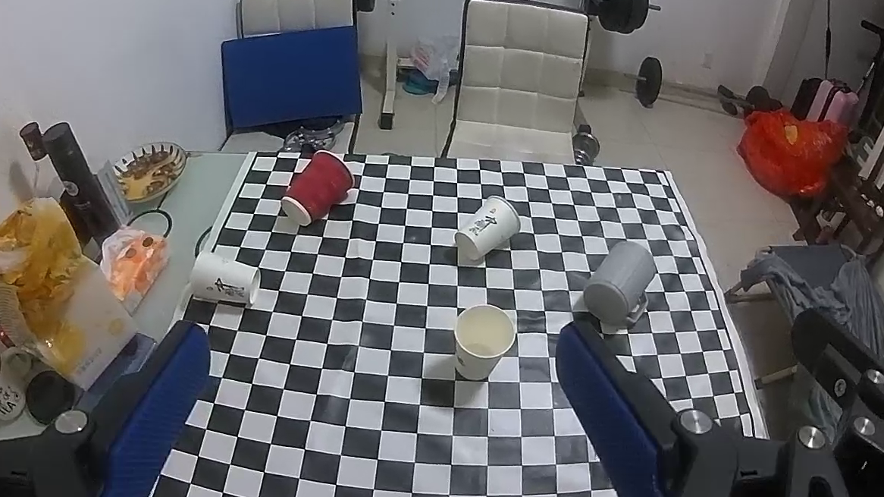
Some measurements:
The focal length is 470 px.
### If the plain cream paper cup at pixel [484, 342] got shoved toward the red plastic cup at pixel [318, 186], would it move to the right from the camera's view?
No

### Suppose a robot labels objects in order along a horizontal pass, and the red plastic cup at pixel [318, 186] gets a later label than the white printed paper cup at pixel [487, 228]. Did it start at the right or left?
Right

